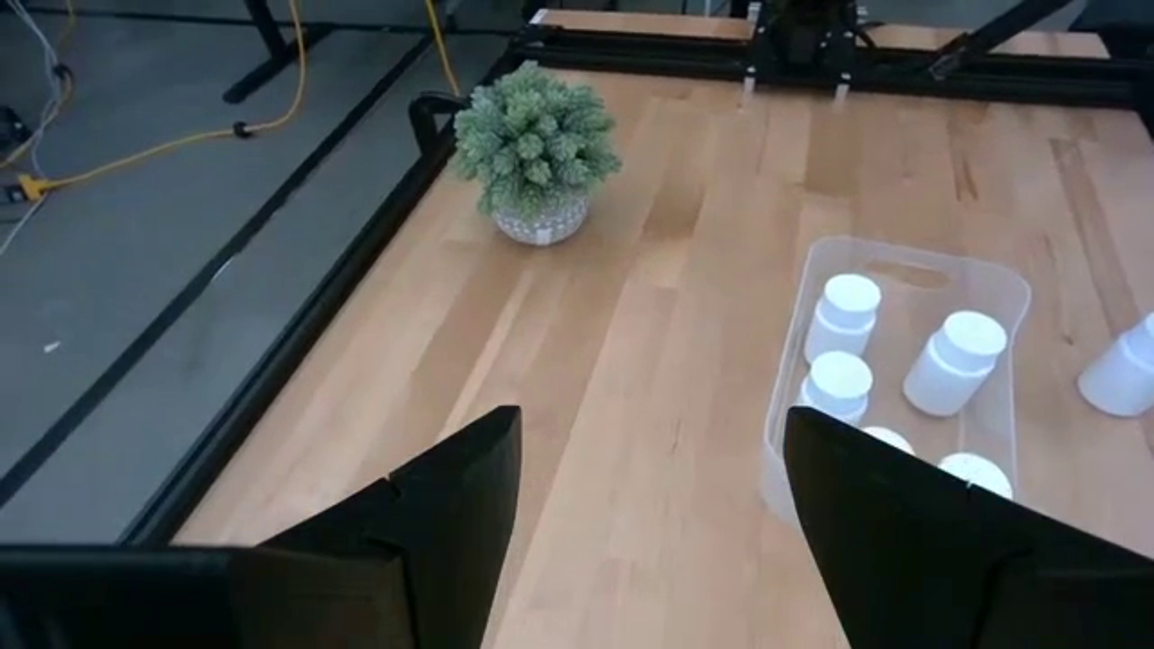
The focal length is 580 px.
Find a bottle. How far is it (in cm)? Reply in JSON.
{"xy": [963, 348], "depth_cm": 37.0}
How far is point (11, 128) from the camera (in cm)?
272.7
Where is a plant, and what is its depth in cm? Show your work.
Position in the image: (534, 125)
Endpoints: (463, 176), (603, 103)
Span in pixels = √((603 − 463)² + (176 − 103)²) = 158 px
True span ≈ 14.1 cm
Depth = focal length × true span / span in pixels = 580 × 14.1 / 158 = 51.8 cm
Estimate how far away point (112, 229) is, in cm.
225.4
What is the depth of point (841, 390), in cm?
36.0
